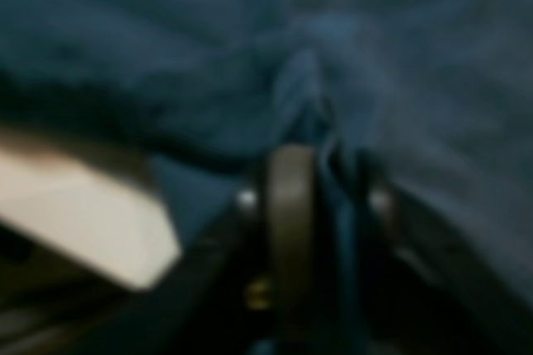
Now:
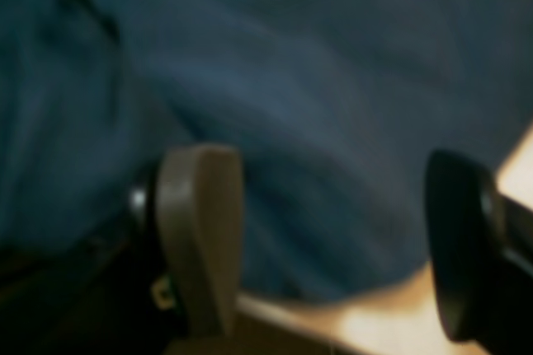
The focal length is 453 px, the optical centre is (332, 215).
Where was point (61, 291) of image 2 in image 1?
on the gripper
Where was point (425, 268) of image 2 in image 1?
out of view
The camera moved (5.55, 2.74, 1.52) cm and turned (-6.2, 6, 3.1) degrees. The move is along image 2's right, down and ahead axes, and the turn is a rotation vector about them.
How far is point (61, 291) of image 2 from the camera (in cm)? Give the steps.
Same point in image 1: it moves with the camera, so can't triangulate
Depth by eye ≈ 6.8 cm
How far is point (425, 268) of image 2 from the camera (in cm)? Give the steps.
Same point in image 1: out of view, so can't triangulate
Depth by eye ≈ 17.3 cm
